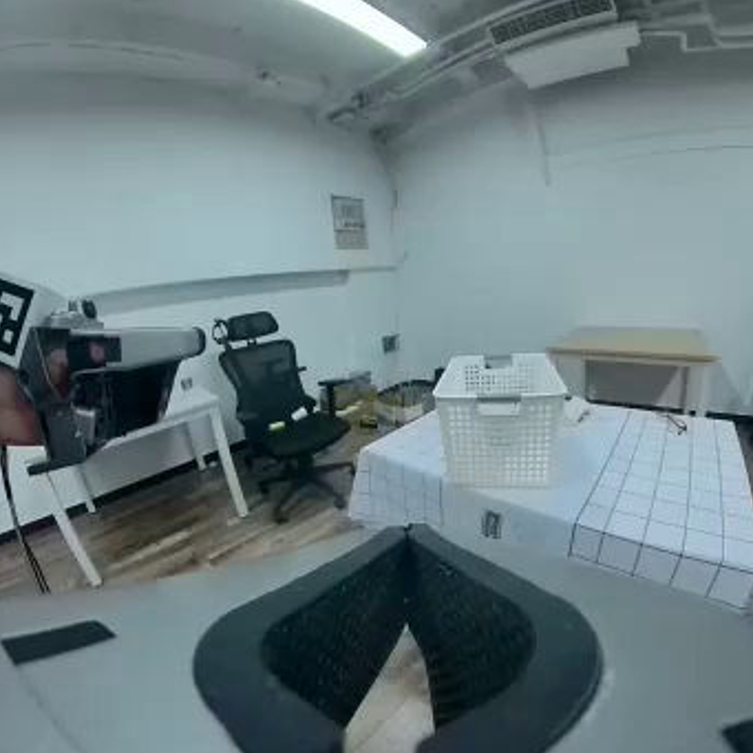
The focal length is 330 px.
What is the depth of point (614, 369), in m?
2.630
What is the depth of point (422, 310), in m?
3.793
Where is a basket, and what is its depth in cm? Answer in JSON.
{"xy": [500, 420], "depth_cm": 61.9}
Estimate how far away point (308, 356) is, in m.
3.143
